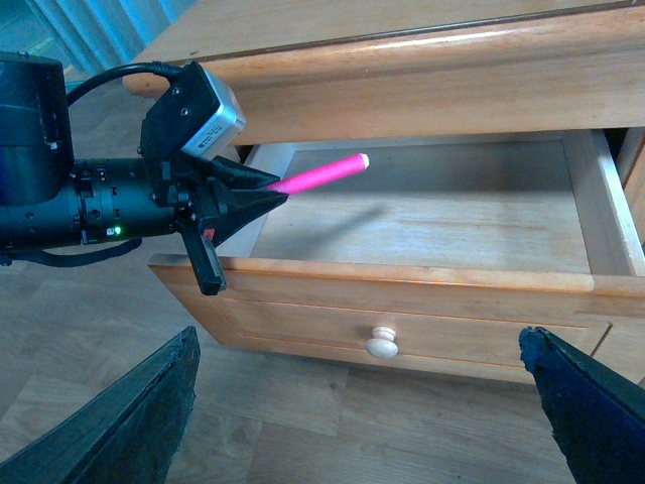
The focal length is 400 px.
* **pixel (349, 278) observed depth:** 26.7 cm.
* **measured depth of pixel (436, 95):** 31.2 cm.
* **Euclidean distance pixel (442, 193) to pixel (109, 467):** 42.1 cm.
* **true distance pixel (8, 398) to pixel (436, 95):** 94.9 cm.
